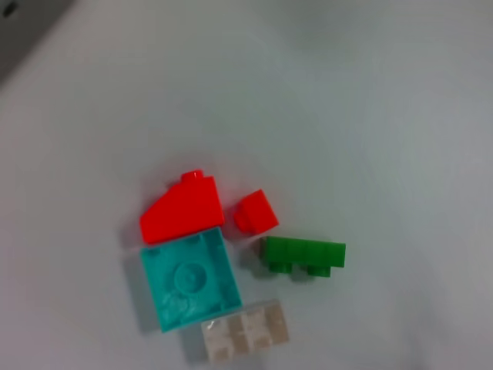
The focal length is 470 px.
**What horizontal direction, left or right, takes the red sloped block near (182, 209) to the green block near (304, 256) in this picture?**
right

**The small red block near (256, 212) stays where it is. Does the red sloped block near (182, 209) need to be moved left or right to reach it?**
right

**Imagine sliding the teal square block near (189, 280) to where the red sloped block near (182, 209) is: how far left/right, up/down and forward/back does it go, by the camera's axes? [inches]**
left 0.1 inches, up 1.1 inches, back 0.0 inches

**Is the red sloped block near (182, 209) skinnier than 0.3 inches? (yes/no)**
no

